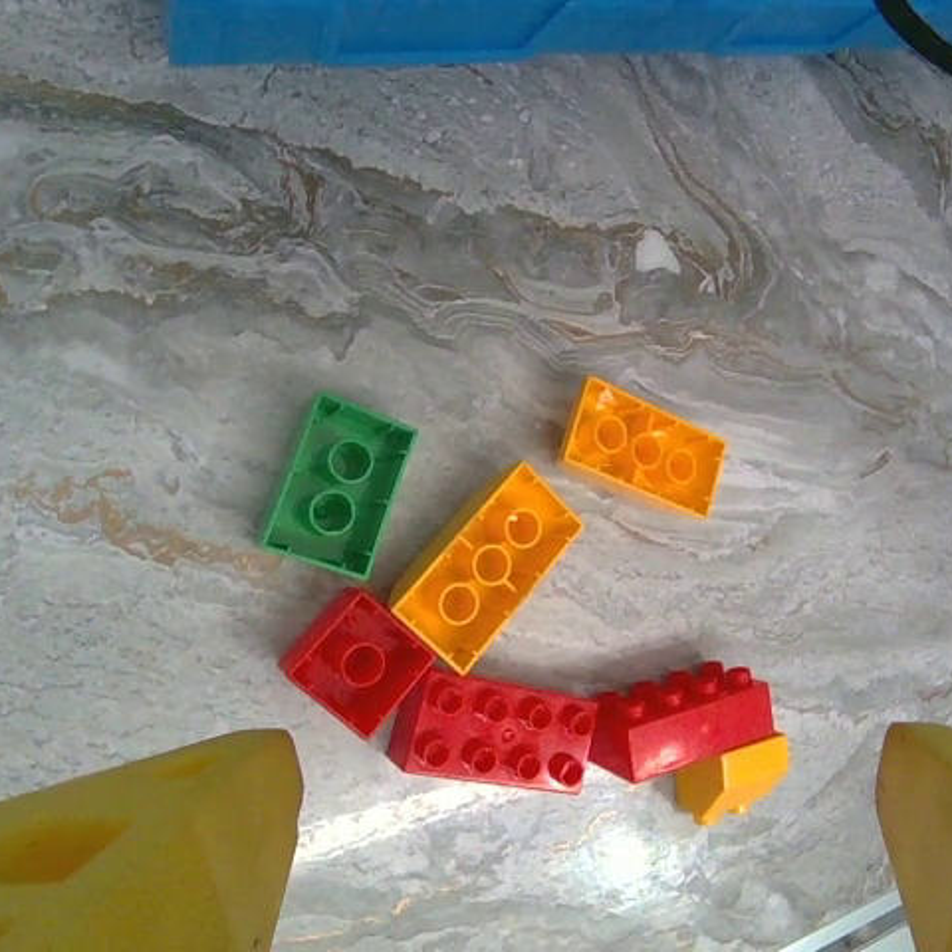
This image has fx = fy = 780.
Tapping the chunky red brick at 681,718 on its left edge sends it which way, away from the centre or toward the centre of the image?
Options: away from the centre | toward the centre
away from the centre

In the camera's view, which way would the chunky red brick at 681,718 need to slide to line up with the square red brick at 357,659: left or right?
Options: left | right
left

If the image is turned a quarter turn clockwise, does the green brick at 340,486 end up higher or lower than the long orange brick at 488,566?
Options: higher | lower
higher

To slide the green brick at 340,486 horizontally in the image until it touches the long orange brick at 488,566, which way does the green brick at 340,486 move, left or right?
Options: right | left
right

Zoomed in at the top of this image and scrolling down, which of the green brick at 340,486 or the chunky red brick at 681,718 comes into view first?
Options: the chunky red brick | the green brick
the green brick

